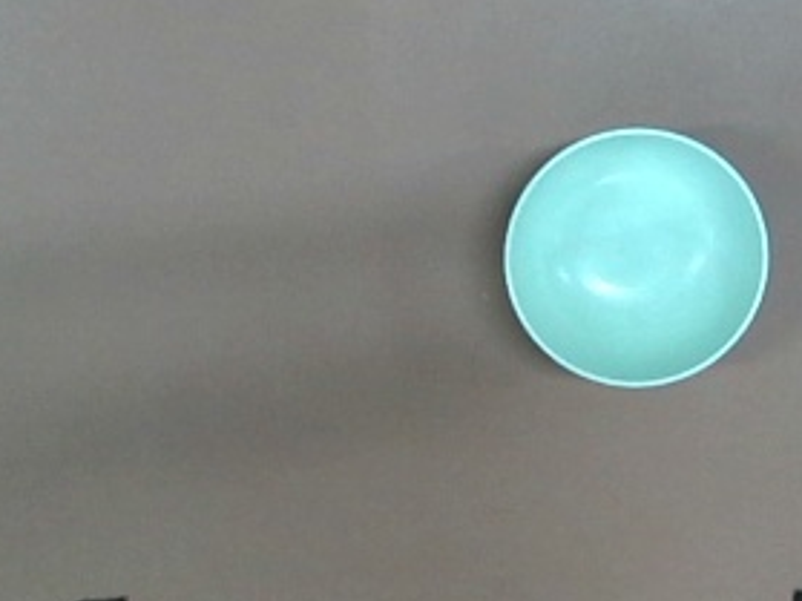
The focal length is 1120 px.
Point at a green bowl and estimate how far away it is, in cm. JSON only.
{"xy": [636, 234], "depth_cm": 61.5}
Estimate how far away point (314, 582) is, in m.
0.65
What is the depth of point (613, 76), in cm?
60.8
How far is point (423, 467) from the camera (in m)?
0.64
